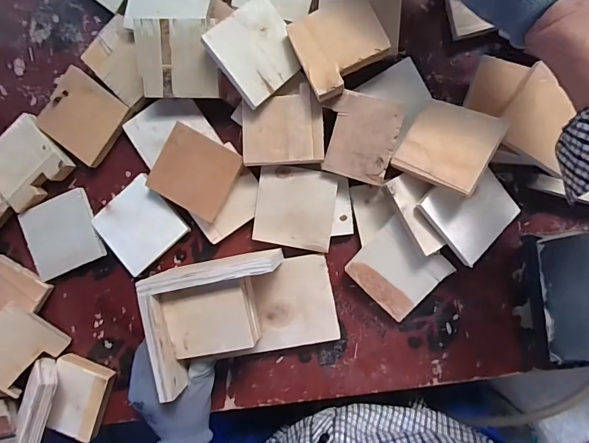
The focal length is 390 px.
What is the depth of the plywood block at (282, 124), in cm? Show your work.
Opposite edges: (302, 81), (302, 163)
True size: about 9.3 cm
Size in pixels = 163 - 81 = 82 px
Distance = focal length * true size / size in pixels = 390 * 9.3 / 82 = 44.2 cm
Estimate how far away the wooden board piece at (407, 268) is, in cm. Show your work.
Opposite edges: (368, 241), (426, 296)
True size: about 9.1 cm
Size in pixels = sqrt((426 - 368)^2 + (296 - 241)^2) = 80 px
Distance = focal length * true size / size in pixels = 390 * 9.1 / 80 = 44.4 cm
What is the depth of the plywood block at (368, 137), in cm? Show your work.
Opposite edges: (368, 95), (345, 177)
True size: about 9.4 cm
Size in pixels = sqrt((368 - 345)^2 + (177 - 95)^2) = 85 px
Distance = focal length * true size / size in pixels = 390 * 9.4 / 85 = 43.1 cm
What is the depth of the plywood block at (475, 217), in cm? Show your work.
Opposite edges: (433, 187), (485, 252)
True size: about 9.0 cm
Size in pixels = sqrt((485 - 433)^2 + (252 - 187)^2) = 83 px
Distance = focal length * true size / size in pixels = 390 * 9.0 / 83 = 42.3 cm
